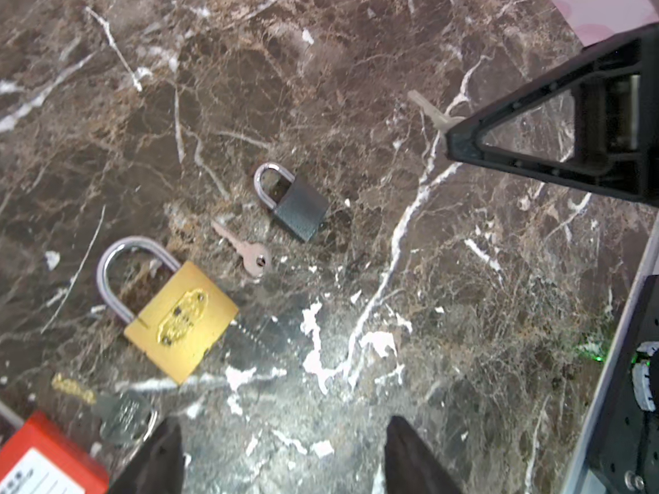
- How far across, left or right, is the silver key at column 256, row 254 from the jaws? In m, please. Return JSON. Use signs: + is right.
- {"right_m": -0.013}
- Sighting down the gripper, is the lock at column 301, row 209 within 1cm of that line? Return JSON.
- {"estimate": false}
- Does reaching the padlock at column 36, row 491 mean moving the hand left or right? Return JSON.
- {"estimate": "left"}
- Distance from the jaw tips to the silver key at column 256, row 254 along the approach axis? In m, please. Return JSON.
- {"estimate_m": 0.139}
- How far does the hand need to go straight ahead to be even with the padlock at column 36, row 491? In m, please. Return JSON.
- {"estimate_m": 0.035}
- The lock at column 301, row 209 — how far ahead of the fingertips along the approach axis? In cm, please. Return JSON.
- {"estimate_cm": 15.8}
